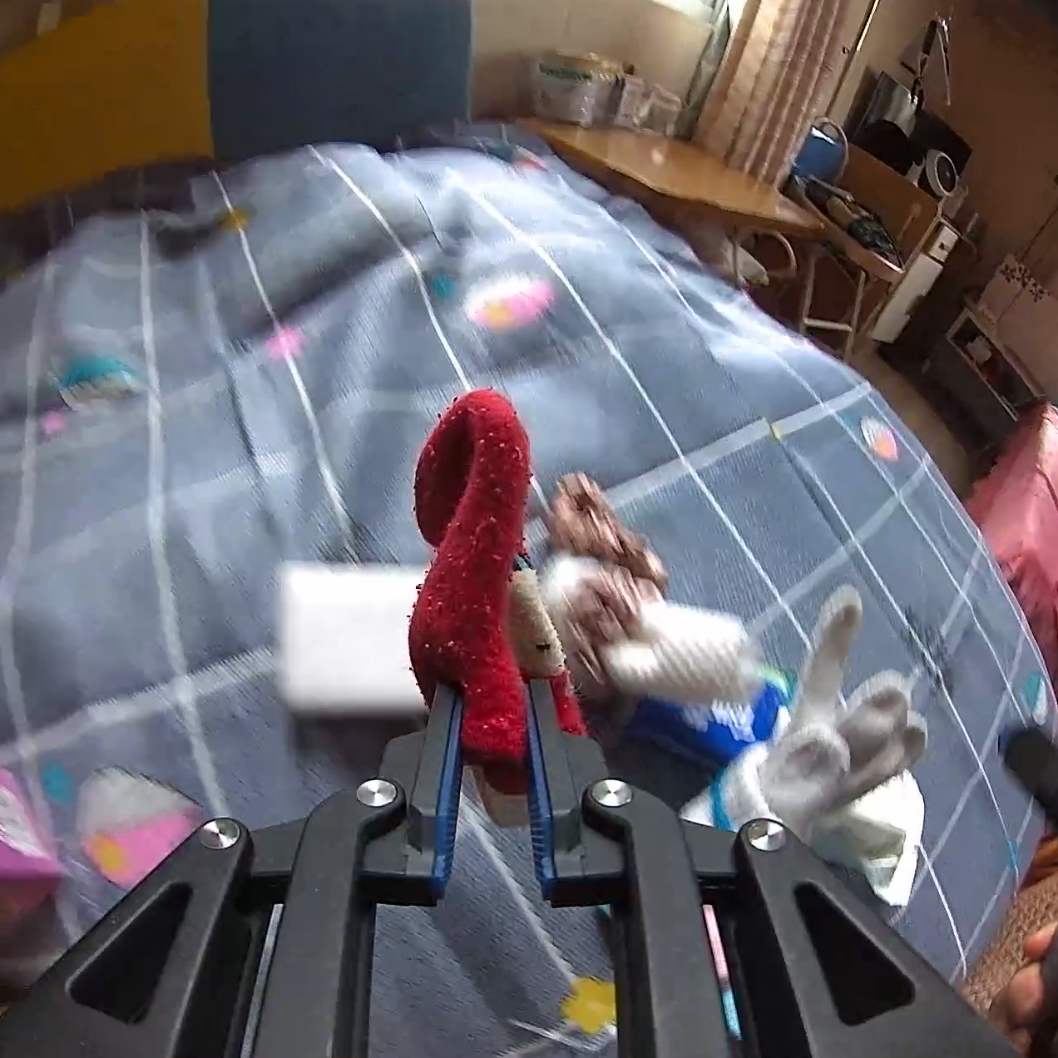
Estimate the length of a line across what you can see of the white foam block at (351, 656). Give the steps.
True size ~ 6.0 cm
Endpoints: (351, 565), (351, 715)
Size in the image = 715 - 565 = 150 px
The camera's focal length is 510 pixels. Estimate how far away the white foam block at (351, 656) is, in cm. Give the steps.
Depth = focal length * true size / size in the image = 510 * 6.0 / 150 = 20.4 cm
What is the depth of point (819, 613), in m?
0.27
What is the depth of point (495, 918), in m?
0.17
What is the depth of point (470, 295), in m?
0.32
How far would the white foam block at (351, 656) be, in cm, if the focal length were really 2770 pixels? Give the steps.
Depth = focal length * true size / size in the image = 2770 * 6.0 / 150 = 110.8 cm
